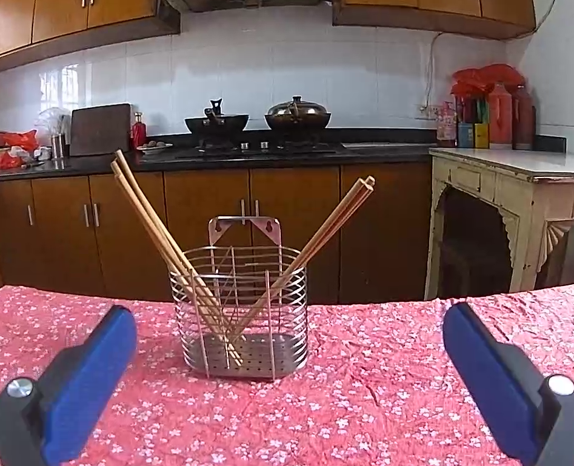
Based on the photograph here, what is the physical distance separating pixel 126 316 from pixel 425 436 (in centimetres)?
31.1

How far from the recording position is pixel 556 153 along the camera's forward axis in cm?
142.1

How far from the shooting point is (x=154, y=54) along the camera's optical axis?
1.91 m

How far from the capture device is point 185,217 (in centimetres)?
158.3

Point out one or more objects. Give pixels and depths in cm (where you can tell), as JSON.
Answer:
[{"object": "wire metal utensil holder", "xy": [239, 313]}, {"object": "table run brown kitchen cabinets", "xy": [201, 222]}, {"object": "red floral cloth", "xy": [353, 416], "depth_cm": 33.7}, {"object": "cream side table", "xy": [559, 186], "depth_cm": 71.8}]

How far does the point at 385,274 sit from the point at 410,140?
2.764 ft

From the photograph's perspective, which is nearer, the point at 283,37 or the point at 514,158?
the point at 514,158

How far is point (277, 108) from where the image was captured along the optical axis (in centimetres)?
168.2

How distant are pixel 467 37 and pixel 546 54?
21.26 inches

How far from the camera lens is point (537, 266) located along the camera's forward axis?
0.78m

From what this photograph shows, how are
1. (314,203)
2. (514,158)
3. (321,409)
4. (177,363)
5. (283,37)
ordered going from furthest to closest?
(283,37)
(314,203)
(514,158)
(177,363)
(321,409)

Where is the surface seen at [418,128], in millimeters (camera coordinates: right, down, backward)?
(764, -596, -2010)

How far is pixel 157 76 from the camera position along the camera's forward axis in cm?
194.3

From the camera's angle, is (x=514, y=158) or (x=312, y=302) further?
(x=312, y=302)

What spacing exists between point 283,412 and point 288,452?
0.06m

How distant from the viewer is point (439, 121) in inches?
75.91

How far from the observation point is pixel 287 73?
1936 mm

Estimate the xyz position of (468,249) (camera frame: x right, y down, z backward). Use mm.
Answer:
(680, 70, -1288)
